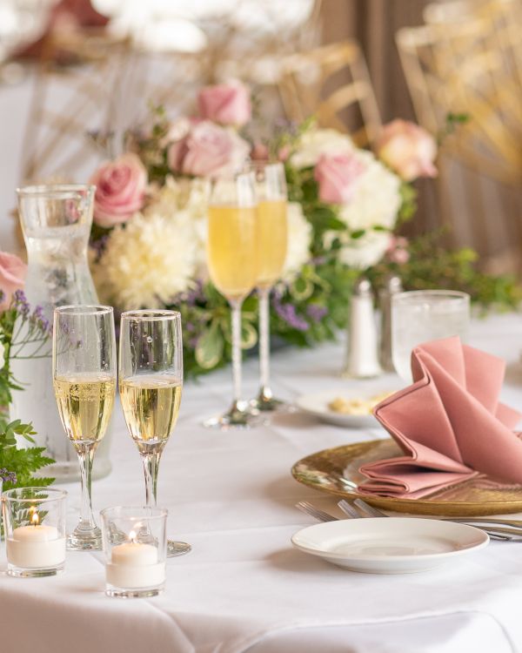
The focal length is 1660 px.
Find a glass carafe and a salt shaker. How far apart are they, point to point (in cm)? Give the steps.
Glass carafe: pixel (50, 291), depth ≈ 146.1 cm
Salt shaker: pixel (362, 333), depth ≈ 194.5 cm
Offset across the image ≈ 30.7 cm
Depth offset = 194.5 − 146.1 = 48.4 cm
Straight-line distance = √(offset across the image² + depth offset²) = √(30.7² + 48.4²) = 57.3 cm
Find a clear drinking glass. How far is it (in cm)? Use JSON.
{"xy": [234, 270], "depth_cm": 175.1}
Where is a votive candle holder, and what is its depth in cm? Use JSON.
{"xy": [134, 550], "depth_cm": 117.7}
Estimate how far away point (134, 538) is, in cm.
118.2
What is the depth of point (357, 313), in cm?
195.4
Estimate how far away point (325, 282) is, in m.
2.103
